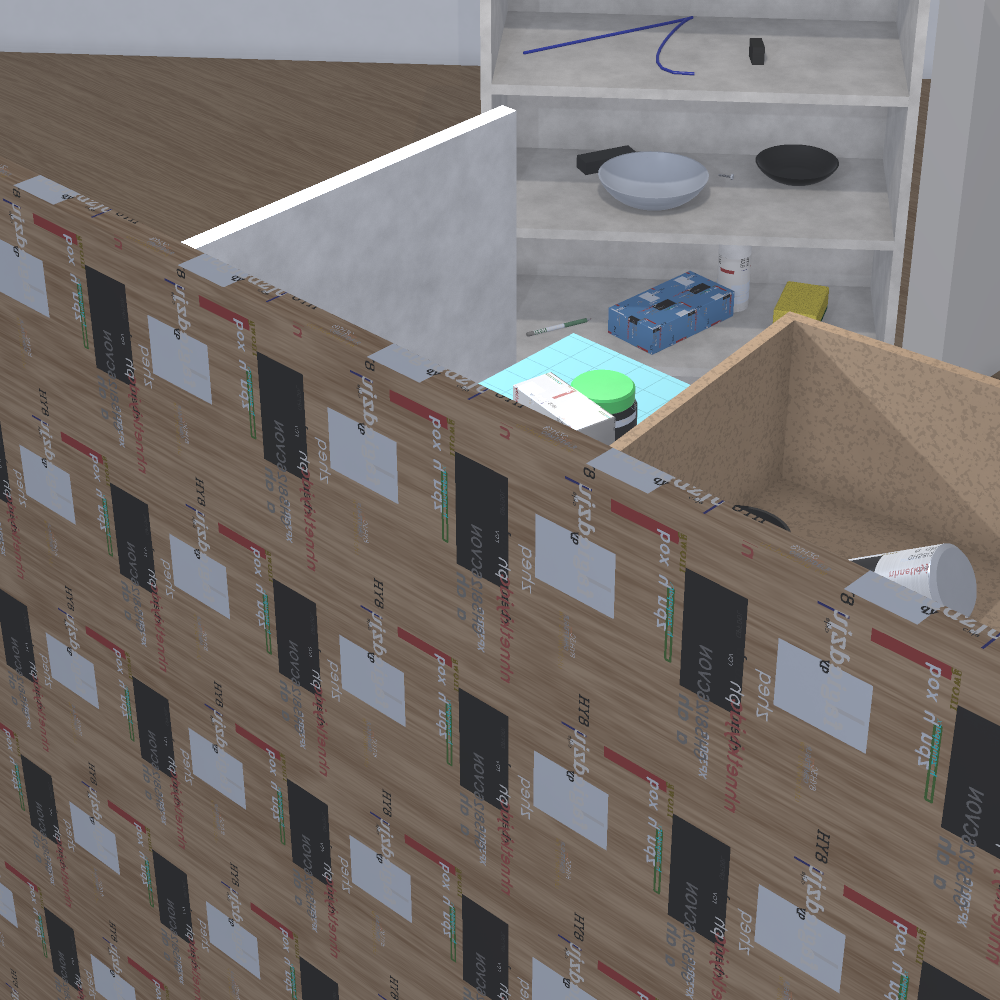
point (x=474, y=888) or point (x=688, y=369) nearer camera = point (x=474, y=888)
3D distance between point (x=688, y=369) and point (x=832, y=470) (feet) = 5.1
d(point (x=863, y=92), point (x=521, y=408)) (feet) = 7.7
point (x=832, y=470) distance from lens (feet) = 6.8
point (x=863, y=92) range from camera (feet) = 11.0
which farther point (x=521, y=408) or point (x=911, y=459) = point (x=911, y=459)
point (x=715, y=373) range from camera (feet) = 6.4
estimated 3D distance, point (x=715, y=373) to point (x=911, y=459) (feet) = 0.7
